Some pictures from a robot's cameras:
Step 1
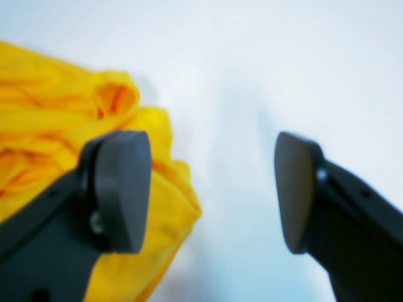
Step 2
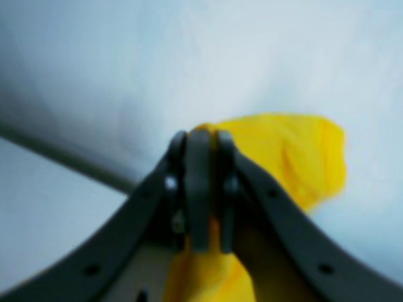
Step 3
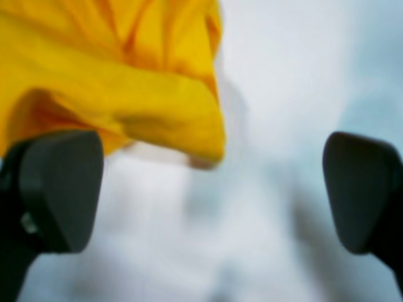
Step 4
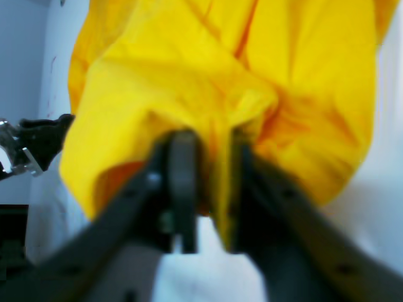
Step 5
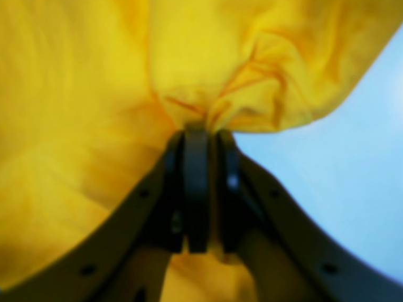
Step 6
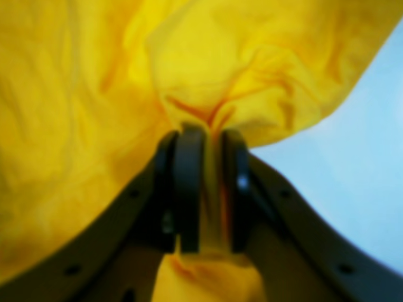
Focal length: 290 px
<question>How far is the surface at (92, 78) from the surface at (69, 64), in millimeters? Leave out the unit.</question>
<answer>15</answer>
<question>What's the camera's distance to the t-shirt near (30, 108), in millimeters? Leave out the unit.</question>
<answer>161</answer>
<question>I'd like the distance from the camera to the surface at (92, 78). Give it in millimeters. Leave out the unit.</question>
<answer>148</answer>
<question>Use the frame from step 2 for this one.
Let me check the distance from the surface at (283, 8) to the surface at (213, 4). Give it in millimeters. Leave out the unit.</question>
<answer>104</answer>
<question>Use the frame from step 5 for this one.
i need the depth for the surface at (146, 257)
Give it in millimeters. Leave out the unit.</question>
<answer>75</answer>
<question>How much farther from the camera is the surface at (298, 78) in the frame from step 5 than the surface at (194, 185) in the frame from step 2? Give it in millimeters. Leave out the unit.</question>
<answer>26</answer>
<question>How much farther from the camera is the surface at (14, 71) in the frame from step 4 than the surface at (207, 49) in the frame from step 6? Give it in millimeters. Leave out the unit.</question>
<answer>801</answer>
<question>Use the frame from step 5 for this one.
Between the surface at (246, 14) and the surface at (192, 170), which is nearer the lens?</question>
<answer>surface at (192, 170)</answer>
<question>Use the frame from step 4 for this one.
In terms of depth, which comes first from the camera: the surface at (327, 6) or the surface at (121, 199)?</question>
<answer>surface at (121, 199)</answer>
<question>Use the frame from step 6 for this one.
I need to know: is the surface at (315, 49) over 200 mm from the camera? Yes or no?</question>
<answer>no</answer>
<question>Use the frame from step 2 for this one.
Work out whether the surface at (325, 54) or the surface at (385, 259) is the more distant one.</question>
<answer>surface at (385, 259)</answer>
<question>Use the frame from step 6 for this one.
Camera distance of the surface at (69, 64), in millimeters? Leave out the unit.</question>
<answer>152</answer>
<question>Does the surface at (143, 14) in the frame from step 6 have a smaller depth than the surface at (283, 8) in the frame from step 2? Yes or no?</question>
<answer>yes</answer>
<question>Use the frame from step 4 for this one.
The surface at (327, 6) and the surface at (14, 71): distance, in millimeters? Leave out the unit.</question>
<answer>1039</answer>
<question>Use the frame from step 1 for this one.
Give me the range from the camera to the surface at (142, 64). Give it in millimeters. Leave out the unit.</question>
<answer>284</answer>
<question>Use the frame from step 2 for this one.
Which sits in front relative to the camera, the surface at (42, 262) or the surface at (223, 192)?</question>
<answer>surface at (223, 192)</answer>
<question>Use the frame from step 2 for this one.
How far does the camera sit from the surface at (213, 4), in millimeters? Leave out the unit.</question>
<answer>449</answer>
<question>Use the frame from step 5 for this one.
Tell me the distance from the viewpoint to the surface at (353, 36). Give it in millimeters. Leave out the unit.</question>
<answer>112</answer>
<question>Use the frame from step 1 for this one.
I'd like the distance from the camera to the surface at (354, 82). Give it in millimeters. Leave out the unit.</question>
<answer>248</answer>
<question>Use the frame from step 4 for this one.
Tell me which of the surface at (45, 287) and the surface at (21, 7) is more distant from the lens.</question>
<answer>surface at (21, 7)</answer>
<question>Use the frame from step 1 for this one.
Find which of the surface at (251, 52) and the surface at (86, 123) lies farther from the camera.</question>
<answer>surface at (251, 52)</answer>
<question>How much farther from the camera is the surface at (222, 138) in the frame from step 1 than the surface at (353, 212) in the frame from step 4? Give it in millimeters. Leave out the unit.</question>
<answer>123</answer>
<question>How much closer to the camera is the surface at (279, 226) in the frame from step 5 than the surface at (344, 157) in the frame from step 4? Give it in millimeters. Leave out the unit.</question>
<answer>53</answer>
